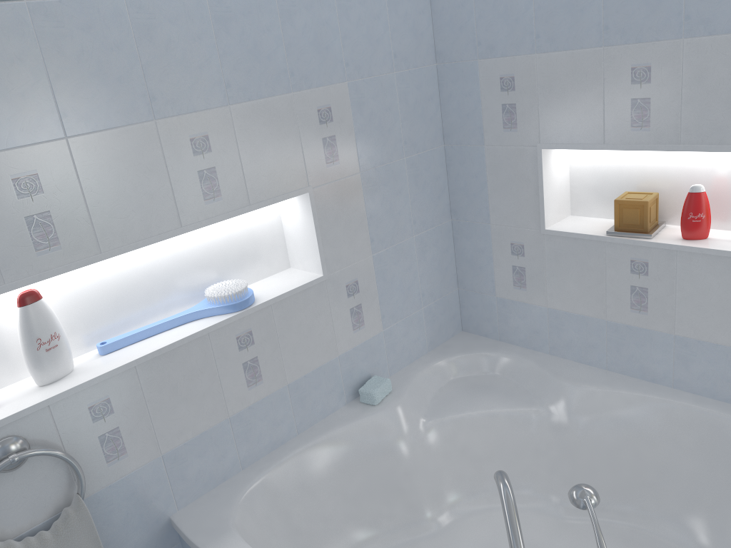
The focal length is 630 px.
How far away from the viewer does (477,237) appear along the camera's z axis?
2756 mm

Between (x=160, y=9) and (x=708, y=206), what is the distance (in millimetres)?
1824

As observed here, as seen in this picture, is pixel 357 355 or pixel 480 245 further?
pixel 480 245

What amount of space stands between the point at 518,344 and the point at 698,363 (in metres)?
0.75

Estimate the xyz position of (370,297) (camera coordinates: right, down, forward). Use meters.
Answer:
(0.02, 0.09, 2.54)

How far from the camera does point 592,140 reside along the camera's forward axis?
223 cm

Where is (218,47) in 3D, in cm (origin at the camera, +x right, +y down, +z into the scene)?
(-45, -69, 191)

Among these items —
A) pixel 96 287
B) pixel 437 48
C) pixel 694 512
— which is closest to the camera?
pixel 96 287

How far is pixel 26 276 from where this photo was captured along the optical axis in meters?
1.64

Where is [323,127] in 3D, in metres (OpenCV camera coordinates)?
(-0.15, -0.52, 2.24)

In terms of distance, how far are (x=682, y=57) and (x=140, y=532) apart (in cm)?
223

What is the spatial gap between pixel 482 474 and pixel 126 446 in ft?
4.46

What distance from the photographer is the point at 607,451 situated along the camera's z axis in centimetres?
235

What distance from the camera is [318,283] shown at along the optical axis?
2.34 meters

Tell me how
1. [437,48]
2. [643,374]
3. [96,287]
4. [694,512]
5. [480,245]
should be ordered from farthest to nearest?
[480,245]
[437,48]
[643,374]
[694,512]
[96,287]

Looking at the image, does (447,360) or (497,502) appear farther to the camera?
(447,360)

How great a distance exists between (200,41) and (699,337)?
1.91 meters

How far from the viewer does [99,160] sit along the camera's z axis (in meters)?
1.72

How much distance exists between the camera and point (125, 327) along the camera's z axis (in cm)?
205

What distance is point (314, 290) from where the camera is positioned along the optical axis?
2.33 m

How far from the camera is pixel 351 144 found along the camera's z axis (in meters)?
2.35

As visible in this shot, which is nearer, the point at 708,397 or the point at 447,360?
the point at 708,397

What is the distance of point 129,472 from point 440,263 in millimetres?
1522
